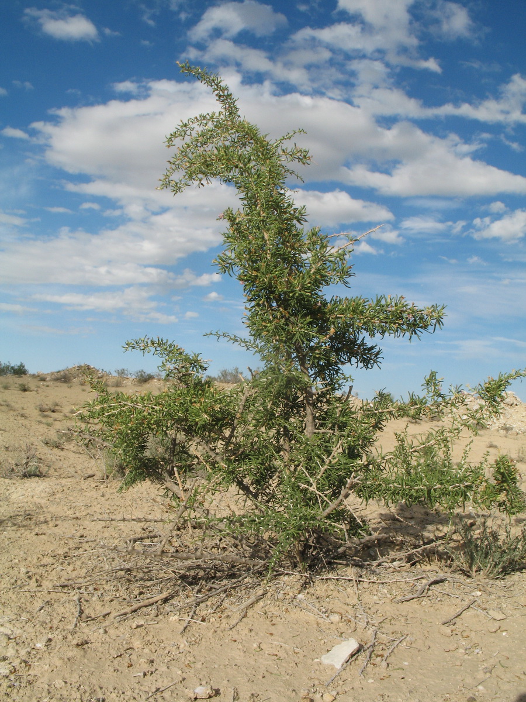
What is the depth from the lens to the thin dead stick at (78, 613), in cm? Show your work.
Edge pixels: (78, 595), (73, 630)
Physical span parallel to the image plane ≈ 26.9 cm
Apparent span = √((78 - 73)² + (630 - 595)²) = 35 px
Focal length ≈ 510 px
Depth = focal length · physical span / apparent span = 510 · 26.9 / 35 = 392.0 cm
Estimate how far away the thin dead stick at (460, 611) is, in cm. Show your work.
Edge pixels: (442, 625), (476, 599)
Physical span parallel to the image plane ≈ 33.0 cm
Apparent span = √((476 - 442)² + (625 - 599)²) = 43 px
Depth = focal length · physical span / apparent span = 510 · 33.0 / 43 = 391.4 cm
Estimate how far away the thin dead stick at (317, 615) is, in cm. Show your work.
Edge pixels: (292, 601), (330, 621)
Physical span parallel to the image plane ≈ 32.6 cm
Apparent span = √((330 - 292)² + (621 - 601)²) = 43 px
Depth = focal length · physical span / apparent span = 510 · 32.6 / 43 = 386.7 cm
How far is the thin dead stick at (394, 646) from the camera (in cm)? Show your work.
Edge pixels: (404, 634), (382, 660)
Physical span parallel to the image plane ≈ 22.9 cm
Apparent span = √((404 - 382)² + (660 - 634)²) = 34 px
Depth = focal length · physical span / apparent span = 510 · 22.9 / 34 = 343.5 cm
